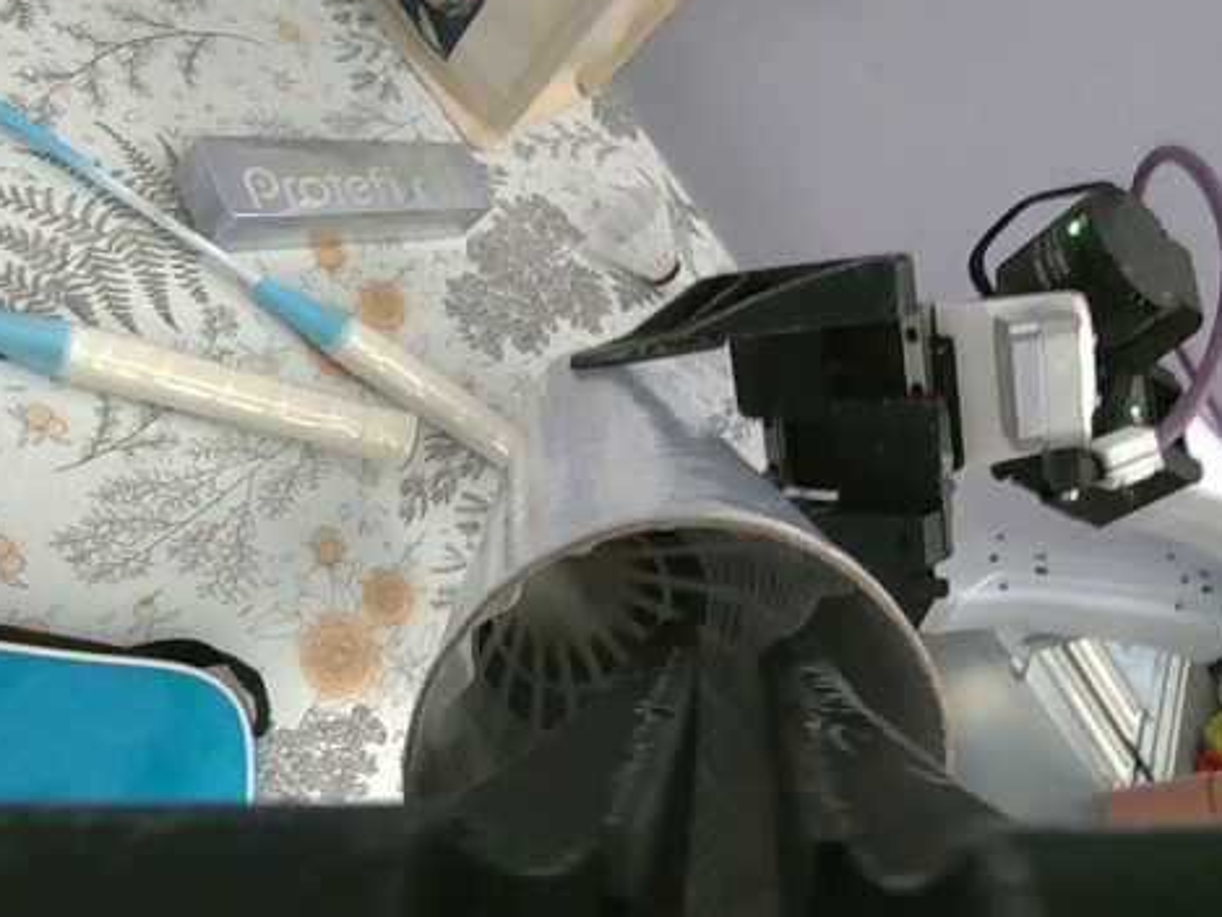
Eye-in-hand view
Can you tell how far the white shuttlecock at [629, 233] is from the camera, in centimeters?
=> 71.9cm
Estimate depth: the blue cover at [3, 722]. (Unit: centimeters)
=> 36.5cm
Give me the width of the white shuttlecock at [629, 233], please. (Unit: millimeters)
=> 61mm
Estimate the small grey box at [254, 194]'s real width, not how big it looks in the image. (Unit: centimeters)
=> 5.0cm
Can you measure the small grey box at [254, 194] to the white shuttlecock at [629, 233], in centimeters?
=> 27.9cm
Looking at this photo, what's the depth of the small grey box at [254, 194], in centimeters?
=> 49.4cm
